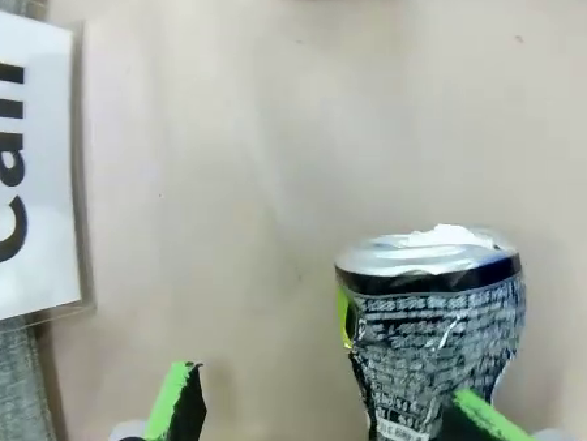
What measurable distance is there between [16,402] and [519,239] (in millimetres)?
208

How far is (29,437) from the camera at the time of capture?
0.159 metres

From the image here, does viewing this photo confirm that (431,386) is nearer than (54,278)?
Yes

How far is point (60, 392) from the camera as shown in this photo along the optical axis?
18.5 centimetres

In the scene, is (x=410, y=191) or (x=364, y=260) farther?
(x=410, y=191)

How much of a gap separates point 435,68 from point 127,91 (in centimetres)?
12.1

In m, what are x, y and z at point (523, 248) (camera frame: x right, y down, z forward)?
(0.090, 0.011, 0.170)

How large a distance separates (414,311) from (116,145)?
0.129 m

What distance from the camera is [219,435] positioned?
18.2cm

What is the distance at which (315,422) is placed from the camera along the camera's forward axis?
179 millimetres

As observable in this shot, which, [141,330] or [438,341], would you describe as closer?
[438,341]

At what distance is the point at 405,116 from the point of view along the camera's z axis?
0.171 m

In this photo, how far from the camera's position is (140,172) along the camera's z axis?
179 millimetres

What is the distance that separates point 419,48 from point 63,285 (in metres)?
0.163

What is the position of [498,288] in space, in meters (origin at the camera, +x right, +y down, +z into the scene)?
(0.057, 0.019, 0.123)

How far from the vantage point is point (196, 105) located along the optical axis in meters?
0.176

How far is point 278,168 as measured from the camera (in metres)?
0.175

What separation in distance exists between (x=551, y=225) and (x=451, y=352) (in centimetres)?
8.1

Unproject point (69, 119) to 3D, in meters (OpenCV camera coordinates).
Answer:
(-0.089, -0.040, 0.172)

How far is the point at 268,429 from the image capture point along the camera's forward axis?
180 mm

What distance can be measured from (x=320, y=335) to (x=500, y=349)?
0.071 m

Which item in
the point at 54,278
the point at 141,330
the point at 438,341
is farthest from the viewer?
the point at 141,330

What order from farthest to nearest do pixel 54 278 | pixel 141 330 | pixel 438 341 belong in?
pixel 141 330 → pixel 54 278 → pixel 438 341
